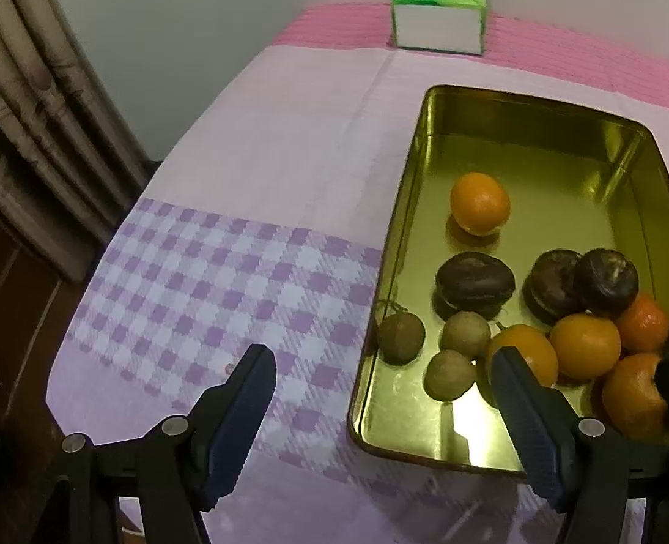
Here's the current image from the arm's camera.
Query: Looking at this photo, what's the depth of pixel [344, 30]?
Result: 39.0 cm.
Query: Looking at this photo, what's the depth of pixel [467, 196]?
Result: 20.4 cm.
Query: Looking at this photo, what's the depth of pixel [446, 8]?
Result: 29.2 cm.
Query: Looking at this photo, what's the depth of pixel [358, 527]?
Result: 15.8 cm.
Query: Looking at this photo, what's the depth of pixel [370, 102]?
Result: 30.6 cm.
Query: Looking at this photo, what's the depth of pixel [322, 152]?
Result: 28.2 cm.
